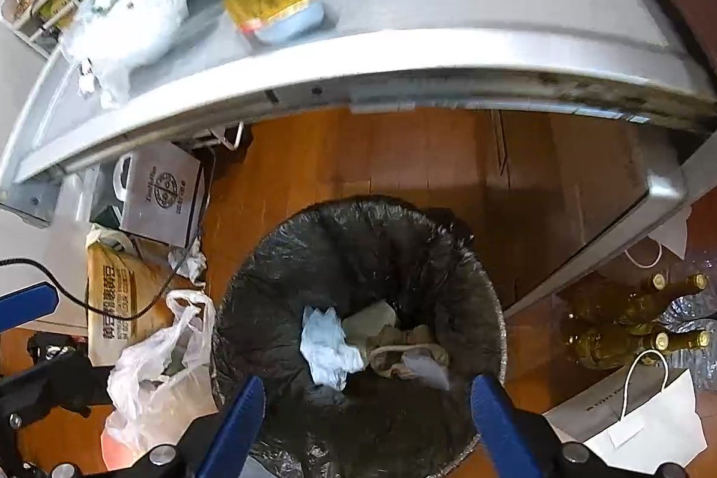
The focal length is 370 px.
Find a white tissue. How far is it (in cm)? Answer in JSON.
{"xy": [332, 358], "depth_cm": 46.9}
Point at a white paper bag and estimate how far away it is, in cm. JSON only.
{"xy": [659, 429], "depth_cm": 42.9}
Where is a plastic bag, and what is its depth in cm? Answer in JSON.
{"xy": [375, 440], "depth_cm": 36.5}
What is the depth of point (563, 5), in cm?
9.6
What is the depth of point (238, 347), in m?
0.366
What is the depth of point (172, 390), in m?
0.654
